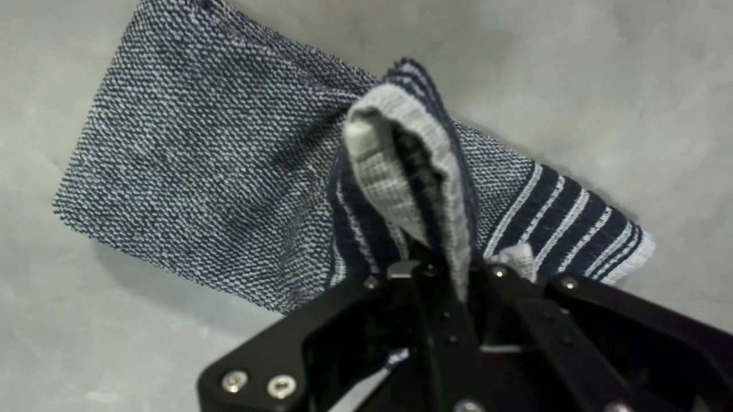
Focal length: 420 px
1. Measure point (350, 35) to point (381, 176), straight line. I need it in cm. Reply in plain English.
roughly 17.2 cm
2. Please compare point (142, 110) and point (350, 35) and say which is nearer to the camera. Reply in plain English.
Point (142, 110) sits closer.
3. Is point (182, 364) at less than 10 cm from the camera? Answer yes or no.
no
